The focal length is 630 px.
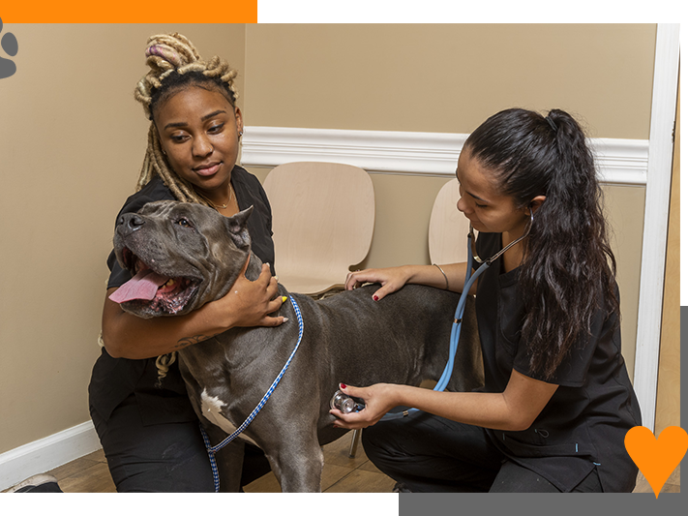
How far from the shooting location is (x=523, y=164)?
153 centimetres

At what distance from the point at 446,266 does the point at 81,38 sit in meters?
1.76

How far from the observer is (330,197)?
3.44 meters

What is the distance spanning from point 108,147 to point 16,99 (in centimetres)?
49

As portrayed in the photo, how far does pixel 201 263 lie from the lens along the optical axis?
60.3 inches

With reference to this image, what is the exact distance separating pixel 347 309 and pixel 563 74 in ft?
6.03

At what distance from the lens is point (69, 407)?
9.00ft

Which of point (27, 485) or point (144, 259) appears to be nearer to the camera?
point (144, 259)

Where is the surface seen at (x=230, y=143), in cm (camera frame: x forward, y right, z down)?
(190, -34, -34)

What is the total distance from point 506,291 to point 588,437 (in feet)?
1.46

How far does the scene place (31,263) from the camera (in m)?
2.48

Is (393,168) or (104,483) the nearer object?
(104,483)

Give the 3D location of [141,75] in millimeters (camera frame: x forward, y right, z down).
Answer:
(2885, -934, -844)

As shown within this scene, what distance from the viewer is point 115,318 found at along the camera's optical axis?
1.62 m

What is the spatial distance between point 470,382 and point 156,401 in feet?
3.52

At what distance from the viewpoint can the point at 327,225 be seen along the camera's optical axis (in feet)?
11.2

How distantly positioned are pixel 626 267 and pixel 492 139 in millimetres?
1874

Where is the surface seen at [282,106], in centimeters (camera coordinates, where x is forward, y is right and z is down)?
(360, -35, -87)

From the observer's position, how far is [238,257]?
5.38 ft

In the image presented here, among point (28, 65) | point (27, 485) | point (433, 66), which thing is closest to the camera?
point (27, 485)

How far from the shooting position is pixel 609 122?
3055 mm

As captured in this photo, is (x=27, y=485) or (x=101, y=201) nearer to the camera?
(x=27, y=485)

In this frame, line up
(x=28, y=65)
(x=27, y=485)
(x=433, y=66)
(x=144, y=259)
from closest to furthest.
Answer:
(x=144, y=259)
(x=27, y=485)
(x=28, y=65)
(x=433, y=66)
